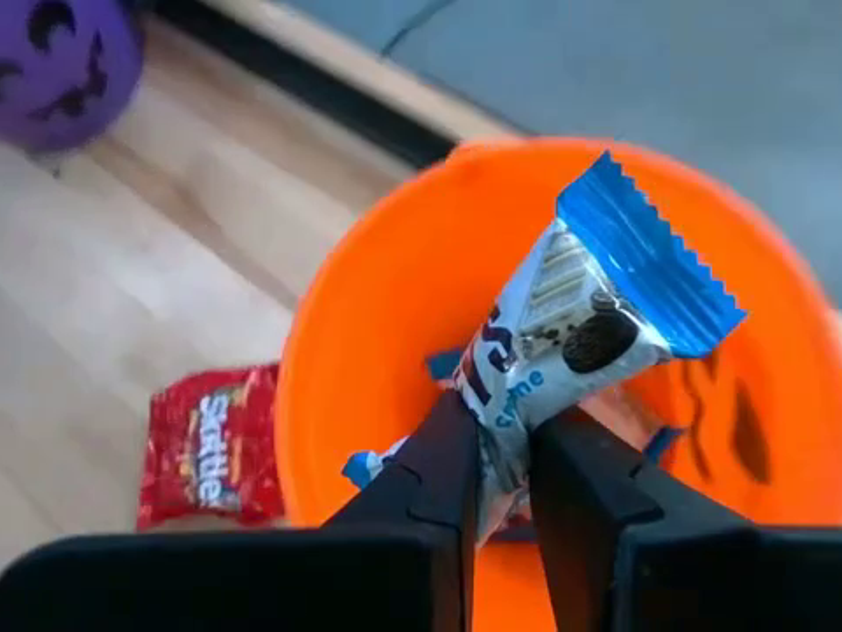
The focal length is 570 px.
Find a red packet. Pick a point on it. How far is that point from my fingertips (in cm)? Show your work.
Where the fingertips would meet: at (511, 413), depth ≈ 10.9 cm
Red packet: at (209, 476), depth ≈ 26.2 cm
Ahead = object depth − fingertip depth = 26.2 − 10.9 = 15.3 cm
Right of the fingertips ≈ -12.5 cm
Down from the fingertips ≈ 5.6 cm
Total distance = √(ahead² + right² + down²) = √(15.3² + (-12.5)² + 5.6²) = 20.5 cm
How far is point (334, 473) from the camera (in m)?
0.166
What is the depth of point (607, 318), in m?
0.080
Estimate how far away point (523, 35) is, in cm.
129.3
